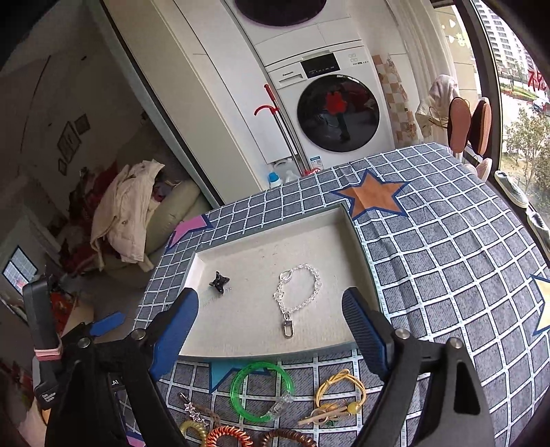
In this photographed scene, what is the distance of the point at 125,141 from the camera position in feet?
5.88

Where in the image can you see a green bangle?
(261,392)

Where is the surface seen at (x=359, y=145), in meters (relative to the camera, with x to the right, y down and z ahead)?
(0.558, -0.551, 1.139)

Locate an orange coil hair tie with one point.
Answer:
(227, 431)

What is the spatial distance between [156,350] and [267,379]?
191 mm

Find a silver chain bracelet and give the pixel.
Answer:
(297, 292)

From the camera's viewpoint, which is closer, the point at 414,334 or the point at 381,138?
the point at 414,334

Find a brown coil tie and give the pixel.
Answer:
(290, 435)

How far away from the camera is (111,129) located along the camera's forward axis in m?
1.69

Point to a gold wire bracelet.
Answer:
[340, 389]

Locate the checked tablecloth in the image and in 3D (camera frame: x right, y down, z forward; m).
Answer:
(430,258), at (0.208, 0.030, 0.215)

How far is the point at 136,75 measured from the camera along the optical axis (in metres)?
0.72

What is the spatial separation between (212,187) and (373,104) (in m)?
1.09

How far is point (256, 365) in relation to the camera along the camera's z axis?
211 mm

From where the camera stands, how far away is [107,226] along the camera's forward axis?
0.97m

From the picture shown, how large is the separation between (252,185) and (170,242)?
698 mm

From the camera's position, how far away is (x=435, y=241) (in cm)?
22.5

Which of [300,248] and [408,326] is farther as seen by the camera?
[300,248]

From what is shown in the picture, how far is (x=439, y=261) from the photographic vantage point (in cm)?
20.4

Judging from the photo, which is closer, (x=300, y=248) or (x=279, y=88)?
(x=300, y=248)

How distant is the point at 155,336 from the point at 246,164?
1090 mm

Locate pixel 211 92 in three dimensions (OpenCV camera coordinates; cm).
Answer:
(-28.6, -70.0, 84.3)

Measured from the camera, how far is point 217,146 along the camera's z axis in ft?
3.33
